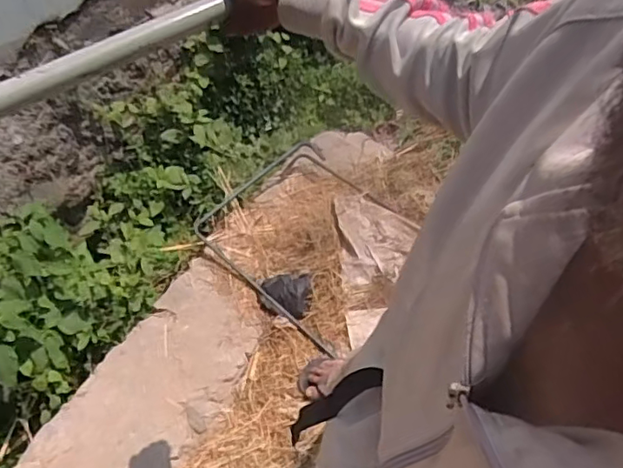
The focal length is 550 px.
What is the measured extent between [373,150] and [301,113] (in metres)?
0.762

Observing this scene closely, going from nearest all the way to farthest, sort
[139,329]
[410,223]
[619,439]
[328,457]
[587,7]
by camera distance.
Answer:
[619,439] → [587,7] → [328,457] → [139,329] → [410,223]

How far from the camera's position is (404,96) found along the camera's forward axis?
54.0 centimetres

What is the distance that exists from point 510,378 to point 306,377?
129.0cm

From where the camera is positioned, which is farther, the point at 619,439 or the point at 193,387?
the point at 193,387

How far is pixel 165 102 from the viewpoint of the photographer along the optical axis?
7.452ft

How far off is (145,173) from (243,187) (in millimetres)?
460

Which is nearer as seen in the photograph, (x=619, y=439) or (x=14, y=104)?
(x=619, y=439)

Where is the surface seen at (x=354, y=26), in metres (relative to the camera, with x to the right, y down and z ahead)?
(0.041, -0.202, 0.539)

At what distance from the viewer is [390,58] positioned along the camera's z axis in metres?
0.534

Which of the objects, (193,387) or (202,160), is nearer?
(193,387)

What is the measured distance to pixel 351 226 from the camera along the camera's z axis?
172.8 cm

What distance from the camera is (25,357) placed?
1.583 m

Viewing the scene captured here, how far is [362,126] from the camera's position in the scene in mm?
2622

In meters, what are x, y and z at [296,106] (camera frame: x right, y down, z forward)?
(-0.076, -0.651, 2.810)

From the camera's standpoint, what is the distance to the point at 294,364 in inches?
59.11

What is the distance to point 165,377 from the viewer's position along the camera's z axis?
146.4cm

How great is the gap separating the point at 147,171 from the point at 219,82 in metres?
0.664

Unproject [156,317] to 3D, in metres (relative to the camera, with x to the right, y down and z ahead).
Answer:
(-0.462, 0.250, 1.626)

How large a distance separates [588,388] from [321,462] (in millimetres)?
371

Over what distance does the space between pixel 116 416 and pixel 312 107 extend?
1.837 metres

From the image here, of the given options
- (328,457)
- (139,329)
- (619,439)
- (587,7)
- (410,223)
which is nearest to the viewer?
(619,439)

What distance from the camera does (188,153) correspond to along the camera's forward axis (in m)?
2.275
